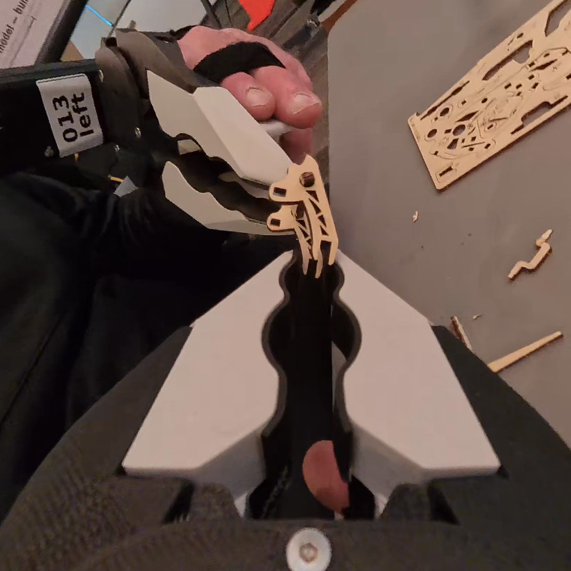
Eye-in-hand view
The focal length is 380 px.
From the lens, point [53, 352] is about 25.2 cm away.
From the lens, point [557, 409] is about 16.3 cm away.
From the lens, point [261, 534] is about 5.1 cm away.
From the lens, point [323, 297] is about 13.5 cm away.
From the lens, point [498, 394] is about 7.4 cm away.
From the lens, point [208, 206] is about 18.5 cm away.
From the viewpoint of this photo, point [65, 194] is 36.7 cm away.
